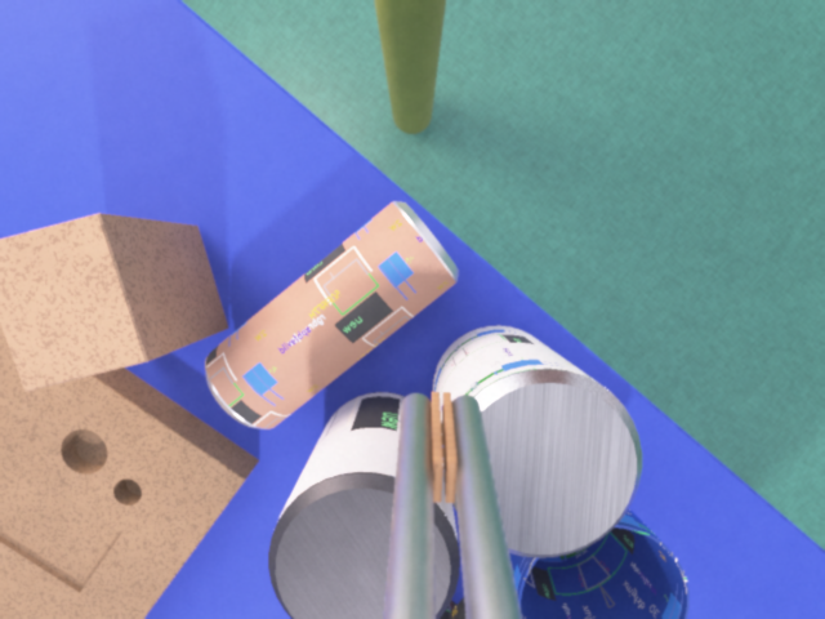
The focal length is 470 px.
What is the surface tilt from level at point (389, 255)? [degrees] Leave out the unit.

12

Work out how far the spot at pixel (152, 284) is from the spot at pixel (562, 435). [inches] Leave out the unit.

7.2

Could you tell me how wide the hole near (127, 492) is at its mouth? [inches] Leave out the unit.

0.6

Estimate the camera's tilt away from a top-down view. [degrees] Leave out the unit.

7

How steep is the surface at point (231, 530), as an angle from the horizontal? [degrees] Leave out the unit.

0

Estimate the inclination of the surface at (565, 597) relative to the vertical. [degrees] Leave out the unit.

8

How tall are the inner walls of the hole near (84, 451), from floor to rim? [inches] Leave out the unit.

0.4

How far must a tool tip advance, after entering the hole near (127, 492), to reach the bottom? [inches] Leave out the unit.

0.5

